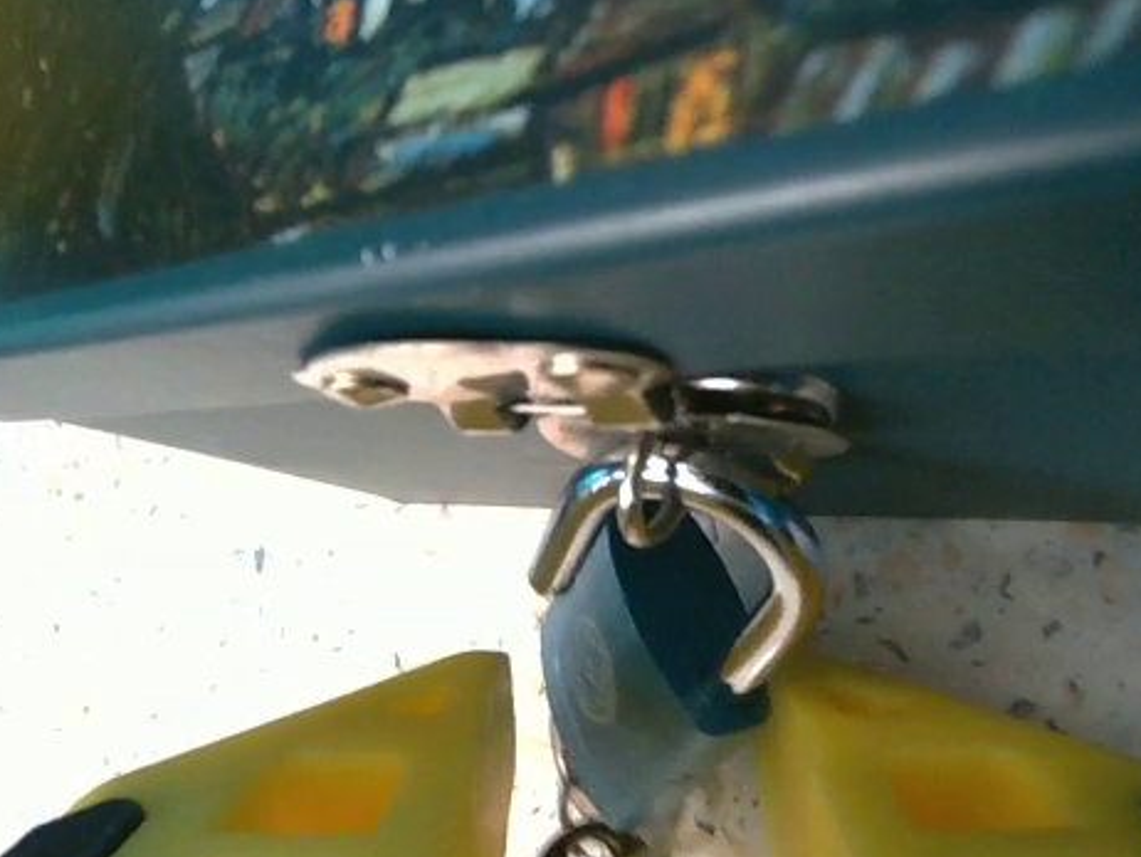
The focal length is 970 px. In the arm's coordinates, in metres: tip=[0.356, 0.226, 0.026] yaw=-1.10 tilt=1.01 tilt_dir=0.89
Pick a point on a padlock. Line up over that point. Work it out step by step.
Padlock: at (660, 658)
Spot straight below the gripper: (632, 699)
Offset right in the picture: about 0.009 m
Offset up in the picture: about 0.002 m
Picture right, in the arm's axes = (cos(yaw), sin(yaw)) = (cos(-1.10), sin(-1.10)) = (0.454, -0.891)
Picture up, in the arm's axes = (-sin(yaw), cos(yaw)) = (0.891, 0.454)
Move = offset right * picture right + offset up * picture up = 0.009 * (0.454, -0.891) + 0.002 * (0.891, 0.454) = (0.006, -0.007) m
Target = tip + move = (0.356, 0.226) + (0.006, -0.007) = (0.362, 0.219) m
Length of the move = sqrt(0.006^2 + (-0.007)^2) = 0.009 m
Lined up to begin with (within 0.02 m)? 0.009 < 0.02, so yes
